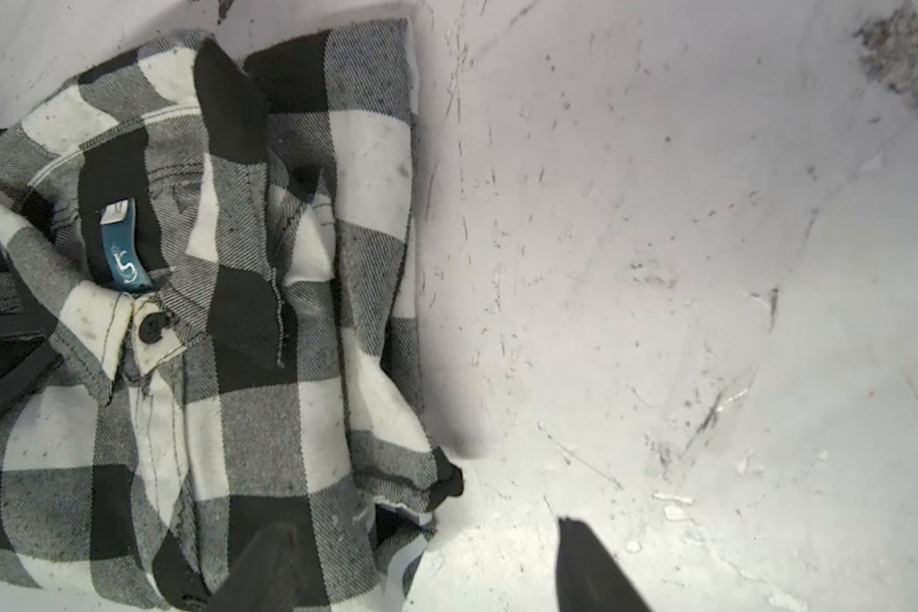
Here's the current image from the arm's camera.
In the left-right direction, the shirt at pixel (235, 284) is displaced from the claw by sixty-two millimetres left.
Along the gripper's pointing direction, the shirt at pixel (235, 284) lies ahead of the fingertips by one hundred five millimetres.
